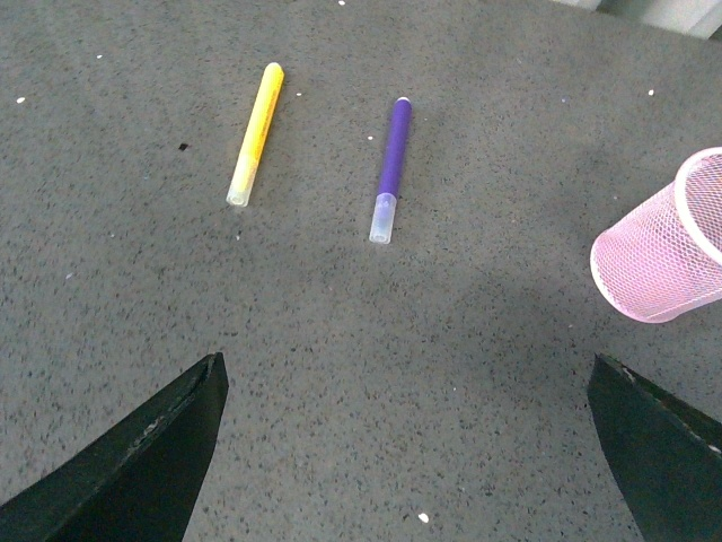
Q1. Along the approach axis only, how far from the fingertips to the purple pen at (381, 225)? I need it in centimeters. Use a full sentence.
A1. The remaining forward travel before the fingers are even with the purple pen at (381, 225) is 22.1 centimeters.

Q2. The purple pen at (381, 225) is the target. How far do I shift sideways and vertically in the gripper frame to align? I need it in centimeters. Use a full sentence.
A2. To line the gripper up with the purple pen at (381, 225) in its own frame, it should move 0.6 centimeters right and 6.0 centimeters down.

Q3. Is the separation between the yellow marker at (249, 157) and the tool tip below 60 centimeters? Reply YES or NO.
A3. YES

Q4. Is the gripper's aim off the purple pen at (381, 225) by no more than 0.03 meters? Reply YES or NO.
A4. NO

